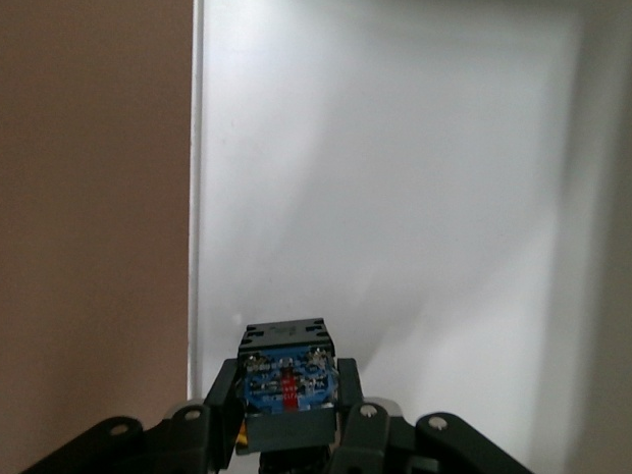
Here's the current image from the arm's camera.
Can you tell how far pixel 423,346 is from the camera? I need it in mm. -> 183 millimetres.
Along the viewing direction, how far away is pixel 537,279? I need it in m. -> Close to 0.184 metres.
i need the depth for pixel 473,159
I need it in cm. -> Looks like 17.2 centimetres.
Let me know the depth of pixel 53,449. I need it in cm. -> The camera is 30.4 centimetres from pixel 53,449.
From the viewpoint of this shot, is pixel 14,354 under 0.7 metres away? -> yes
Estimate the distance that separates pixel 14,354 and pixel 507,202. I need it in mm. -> The distance is about 353 millimetres.
